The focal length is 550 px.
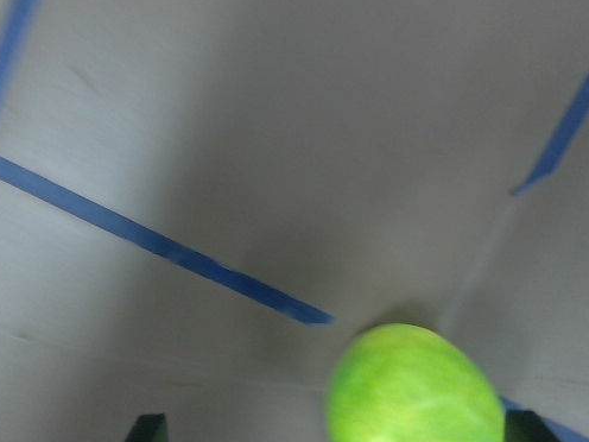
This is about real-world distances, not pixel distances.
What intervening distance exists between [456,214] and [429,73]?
0.07 meters

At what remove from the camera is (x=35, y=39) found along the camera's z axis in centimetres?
24.9

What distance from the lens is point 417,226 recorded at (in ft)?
0.89

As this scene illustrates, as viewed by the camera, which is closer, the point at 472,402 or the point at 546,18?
the point at 472,402

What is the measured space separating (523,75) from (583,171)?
5.6 cm

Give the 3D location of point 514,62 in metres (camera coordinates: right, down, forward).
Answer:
(0.103, -0.074, 0.259)

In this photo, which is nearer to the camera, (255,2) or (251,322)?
(255,2)

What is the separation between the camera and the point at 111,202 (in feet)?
0.87

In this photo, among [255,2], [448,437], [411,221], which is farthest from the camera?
[411,221]

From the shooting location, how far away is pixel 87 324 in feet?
0.90

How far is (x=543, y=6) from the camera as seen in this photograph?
0.835 ft

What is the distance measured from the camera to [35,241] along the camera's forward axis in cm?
26.6

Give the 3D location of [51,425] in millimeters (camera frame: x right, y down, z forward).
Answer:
(-127, 107, 286)

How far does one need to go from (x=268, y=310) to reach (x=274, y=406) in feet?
0.17

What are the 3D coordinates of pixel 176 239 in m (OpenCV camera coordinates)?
(-0.058, 0.009, 0.269)

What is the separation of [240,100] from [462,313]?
15.3cm

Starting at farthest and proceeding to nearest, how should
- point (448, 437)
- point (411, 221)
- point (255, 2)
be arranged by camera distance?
point (411, 221)
point (255, 2)
point (448, 437)

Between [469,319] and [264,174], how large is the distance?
128mm

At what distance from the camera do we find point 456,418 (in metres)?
0.23

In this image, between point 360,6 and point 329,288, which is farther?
point 329,288

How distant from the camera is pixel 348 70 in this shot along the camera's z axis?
0.842 feet

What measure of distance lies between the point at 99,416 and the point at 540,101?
0.27 meters

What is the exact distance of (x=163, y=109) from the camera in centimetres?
25.7
